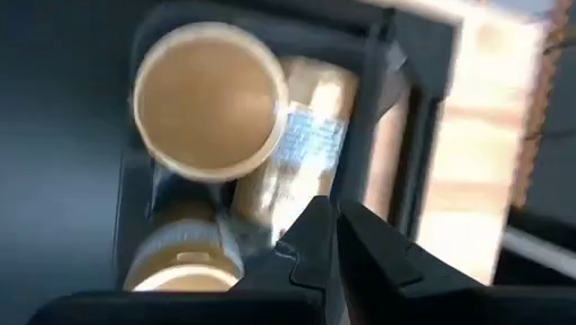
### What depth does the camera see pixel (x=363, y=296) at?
7.8 cm.

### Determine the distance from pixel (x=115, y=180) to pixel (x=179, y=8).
12.0 cm.

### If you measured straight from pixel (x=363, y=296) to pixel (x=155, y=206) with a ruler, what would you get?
19.7 cm.

